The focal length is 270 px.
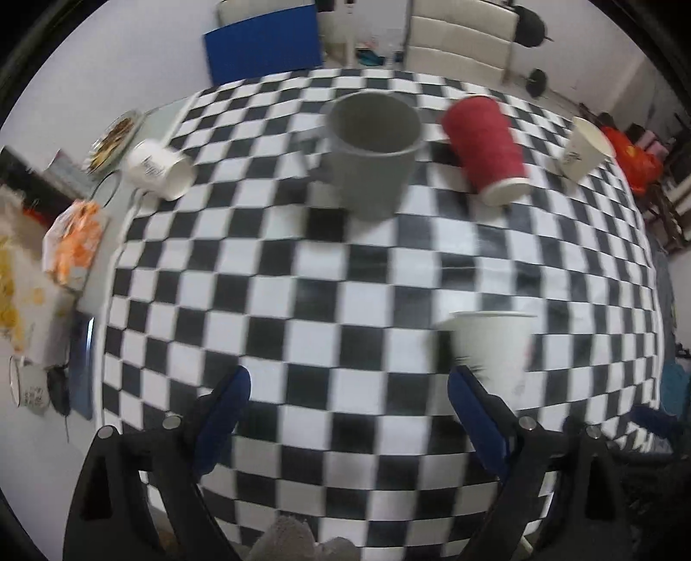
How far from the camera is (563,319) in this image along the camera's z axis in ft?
0.746

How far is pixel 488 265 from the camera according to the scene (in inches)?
9.68

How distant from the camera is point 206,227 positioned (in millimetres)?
268

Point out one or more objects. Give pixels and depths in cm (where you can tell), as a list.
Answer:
- blue board (263, 43)
- white mug (159, 168): 23.3 cm
- enamel mug (28, 383)
- plate (112, 138)
- cloth (302, 302): 24.3 cm
- red paper cup (483, 146): 21.2 cm

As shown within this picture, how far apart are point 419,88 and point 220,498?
61.2 cm

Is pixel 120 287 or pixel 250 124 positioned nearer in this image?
pixel 120 287

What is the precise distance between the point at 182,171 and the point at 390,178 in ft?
0.844

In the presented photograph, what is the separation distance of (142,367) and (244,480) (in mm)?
171

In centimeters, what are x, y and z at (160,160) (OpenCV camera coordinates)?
(-22.8, -16.1, 23.4)

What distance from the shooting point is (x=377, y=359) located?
229 mm

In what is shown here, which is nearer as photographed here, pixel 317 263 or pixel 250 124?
pixel 317 263

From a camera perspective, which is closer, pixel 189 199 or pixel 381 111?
pixel 381 111

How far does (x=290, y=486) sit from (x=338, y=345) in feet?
0.492

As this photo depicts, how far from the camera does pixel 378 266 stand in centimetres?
24.9

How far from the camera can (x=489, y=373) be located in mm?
167

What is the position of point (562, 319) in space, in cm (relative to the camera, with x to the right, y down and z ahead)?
(24.4, 3.1, 22.8)

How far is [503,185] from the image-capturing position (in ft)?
0.692

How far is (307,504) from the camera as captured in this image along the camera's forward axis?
195 mm
